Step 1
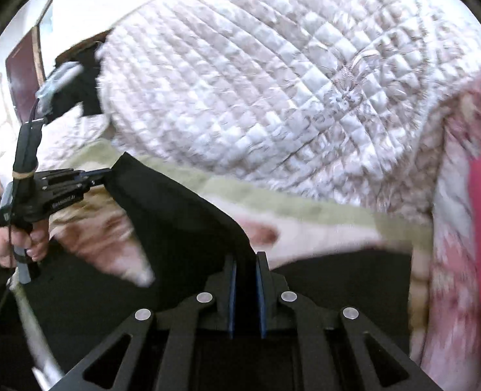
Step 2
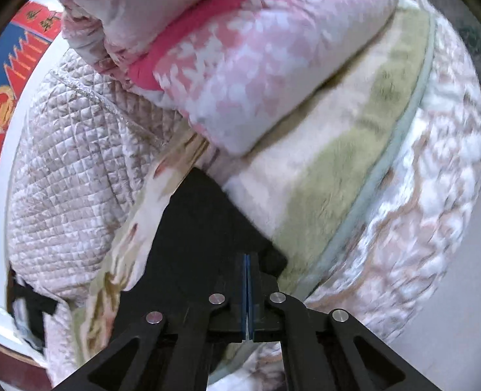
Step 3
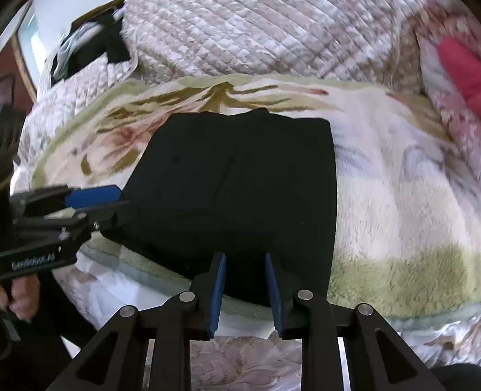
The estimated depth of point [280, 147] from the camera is 18.2 cm.
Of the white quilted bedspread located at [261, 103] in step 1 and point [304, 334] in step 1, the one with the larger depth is the white quilted bedspread located at [261, 103] in step 1.
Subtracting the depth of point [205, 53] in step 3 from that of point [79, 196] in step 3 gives -31.0 cm.
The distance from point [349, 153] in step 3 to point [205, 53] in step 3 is 48.1 cm.
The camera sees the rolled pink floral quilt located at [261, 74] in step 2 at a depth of 14.8 cm.
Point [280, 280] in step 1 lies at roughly 8.9 cm from the camera.
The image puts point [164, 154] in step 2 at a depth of 45.1 cm.
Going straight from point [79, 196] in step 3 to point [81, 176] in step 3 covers 19.3 cm.
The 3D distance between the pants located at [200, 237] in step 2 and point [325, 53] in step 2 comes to 23.1 cm.
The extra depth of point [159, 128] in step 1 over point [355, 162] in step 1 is 14.5 cm.
